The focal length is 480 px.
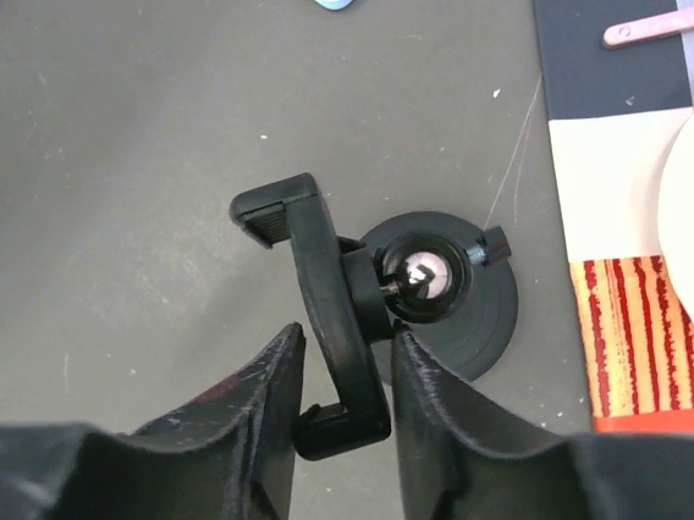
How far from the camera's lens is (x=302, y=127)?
0.334 metres

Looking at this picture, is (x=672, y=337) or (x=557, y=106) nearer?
(x=672, y=337)

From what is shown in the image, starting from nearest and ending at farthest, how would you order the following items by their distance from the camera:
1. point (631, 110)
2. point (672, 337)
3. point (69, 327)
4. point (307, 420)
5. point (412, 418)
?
point (412, 418)
point (307, 420)
point (672, 337)
point (631, 110)
point (69, 327)

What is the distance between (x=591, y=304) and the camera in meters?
0.279

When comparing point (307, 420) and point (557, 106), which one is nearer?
point (307, 420)

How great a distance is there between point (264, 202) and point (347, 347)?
4.4 cm

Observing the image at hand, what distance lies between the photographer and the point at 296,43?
344 millimetres

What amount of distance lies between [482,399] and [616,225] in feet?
0.818

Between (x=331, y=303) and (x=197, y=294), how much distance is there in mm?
231

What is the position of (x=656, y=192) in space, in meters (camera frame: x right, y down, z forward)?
(0.191, -0.042, 0.288)

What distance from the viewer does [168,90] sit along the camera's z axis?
354mm

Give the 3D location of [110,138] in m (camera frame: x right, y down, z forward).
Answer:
(-0.173, -0.089, 0.356)

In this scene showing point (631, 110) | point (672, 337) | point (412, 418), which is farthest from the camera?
point (631, 110)

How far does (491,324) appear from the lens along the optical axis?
0.936 ft

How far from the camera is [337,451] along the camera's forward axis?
0.118 m

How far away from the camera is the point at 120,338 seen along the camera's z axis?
0.333 m

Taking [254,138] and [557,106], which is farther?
[254,138]

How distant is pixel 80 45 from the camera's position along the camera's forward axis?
0.371m

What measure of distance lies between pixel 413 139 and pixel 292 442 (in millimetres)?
259

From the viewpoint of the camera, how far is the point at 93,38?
370mm

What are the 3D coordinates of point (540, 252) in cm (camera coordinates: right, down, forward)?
(12.2, -0.5, 29.7)

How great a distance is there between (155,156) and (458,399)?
0.320 m
